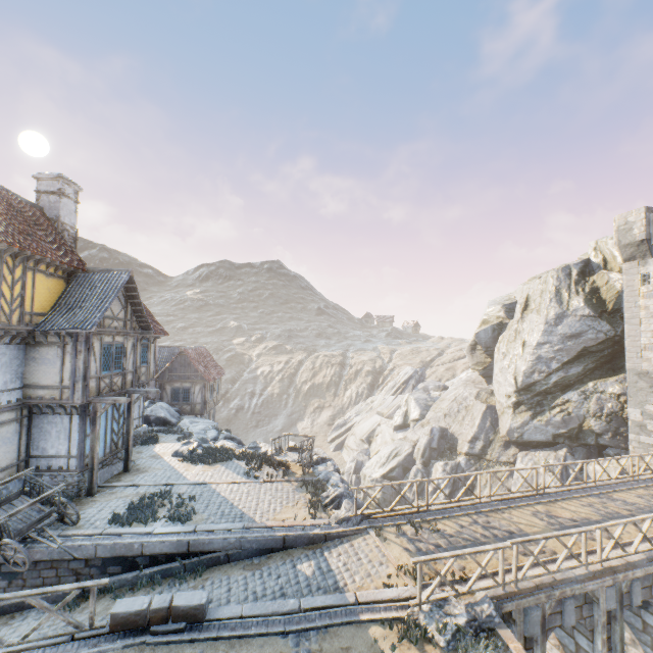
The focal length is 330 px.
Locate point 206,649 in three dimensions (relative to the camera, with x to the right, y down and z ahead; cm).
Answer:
(-259, 697, 705)

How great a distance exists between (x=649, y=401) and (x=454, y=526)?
51.4ft

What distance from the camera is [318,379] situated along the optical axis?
2501 inches

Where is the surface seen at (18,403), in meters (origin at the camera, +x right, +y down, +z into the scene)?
(-12.38, 3.10, 13.14)

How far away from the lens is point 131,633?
24.1 feet

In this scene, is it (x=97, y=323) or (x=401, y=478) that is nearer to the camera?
(x=97, y=323)

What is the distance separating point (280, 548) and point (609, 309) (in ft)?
83.6

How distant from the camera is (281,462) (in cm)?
1742

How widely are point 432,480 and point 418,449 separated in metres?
21.5

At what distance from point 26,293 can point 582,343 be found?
3155 centimetres

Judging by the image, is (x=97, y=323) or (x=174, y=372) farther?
(x=174, y=372)

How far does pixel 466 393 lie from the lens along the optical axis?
3519 cm

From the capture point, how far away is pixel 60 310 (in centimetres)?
1404

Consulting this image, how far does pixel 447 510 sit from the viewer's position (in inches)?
504

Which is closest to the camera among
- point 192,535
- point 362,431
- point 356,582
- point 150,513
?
point 356,582

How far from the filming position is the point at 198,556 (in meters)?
11.1

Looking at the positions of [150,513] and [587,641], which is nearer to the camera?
[587,641]

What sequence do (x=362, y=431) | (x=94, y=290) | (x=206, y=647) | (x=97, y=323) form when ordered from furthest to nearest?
(x=362, y=431) > (x=94, y=290) > (x=97, y=323) > (x=206, y=647)

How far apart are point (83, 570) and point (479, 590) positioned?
39.9 feet

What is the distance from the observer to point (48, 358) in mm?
13469

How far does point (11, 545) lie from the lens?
1045 cm

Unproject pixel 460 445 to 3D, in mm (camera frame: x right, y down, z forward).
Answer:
(12579, 11144, 30609)

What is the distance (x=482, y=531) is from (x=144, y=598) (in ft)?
34.7
